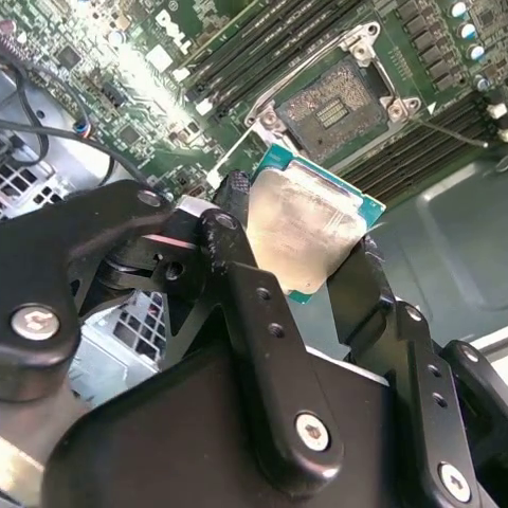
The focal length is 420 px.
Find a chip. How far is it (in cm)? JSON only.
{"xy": [337, 110], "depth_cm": 27.9}
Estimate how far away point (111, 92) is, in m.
0.277
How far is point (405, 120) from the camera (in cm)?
28.2
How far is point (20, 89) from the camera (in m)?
0.270
